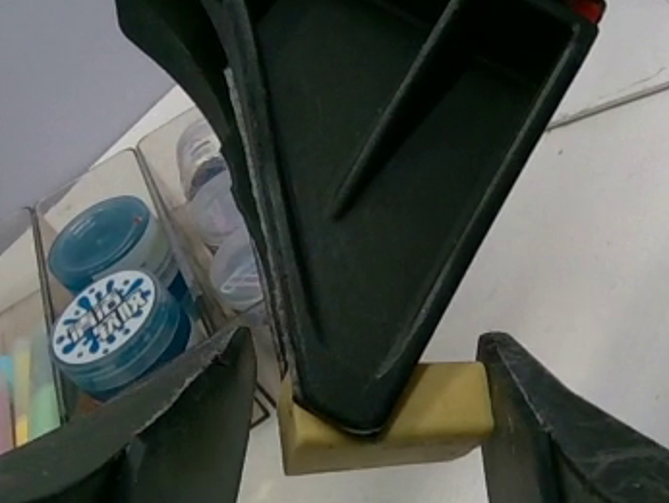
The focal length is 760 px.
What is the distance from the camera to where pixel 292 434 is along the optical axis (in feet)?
0.39

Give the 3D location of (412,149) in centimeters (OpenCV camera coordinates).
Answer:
(1.4, -1.7, 12.9)

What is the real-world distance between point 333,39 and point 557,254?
282 mm

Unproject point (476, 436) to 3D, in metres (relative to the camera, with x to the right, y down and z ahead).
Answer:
(0.023, 0.030, 0.122)

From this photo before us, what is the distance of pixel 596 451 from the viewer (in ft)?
0.28

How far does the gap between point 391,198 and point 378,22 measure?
3.5 cm

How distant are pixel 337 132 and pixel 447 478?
237mm

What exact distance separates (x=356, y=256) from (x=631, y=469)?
57 mm

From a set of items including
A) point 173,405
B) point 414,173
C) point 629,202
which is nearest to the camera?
point 173,405

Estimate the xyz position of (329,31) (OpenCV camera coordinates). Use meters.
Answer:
(-0.001, -0.039, 0.136)

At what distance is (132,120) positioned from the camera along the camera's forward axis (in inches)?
27.28

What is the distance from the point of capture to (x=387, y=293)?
0.396 ft

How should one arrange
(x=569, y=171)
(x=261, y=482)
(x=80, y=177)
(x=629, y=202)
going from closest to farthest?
(x=261, y=482) < (x=629, y=202) < (x=569, y=171) < (x=80, y=177)

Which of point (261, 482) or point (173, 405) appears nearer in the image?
point (173, 405)

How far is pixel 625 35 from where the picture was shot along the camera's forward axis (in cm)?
48.5

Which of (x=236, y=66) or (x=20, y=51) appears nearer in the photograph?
(x=236, y=66)

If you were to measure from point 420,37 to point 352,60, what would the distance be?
1.4 centimetres

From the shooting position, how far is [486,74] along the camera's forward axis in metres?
0.14

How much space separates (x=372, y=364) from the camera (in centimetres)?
11.7

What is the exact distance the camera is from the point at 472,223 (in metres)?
0.12

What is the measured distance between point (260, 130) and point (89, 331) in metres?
0.28

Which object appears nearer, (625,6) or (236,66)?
(236,66)

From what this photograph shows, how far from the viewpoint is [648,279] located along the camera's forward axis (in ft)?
1.17
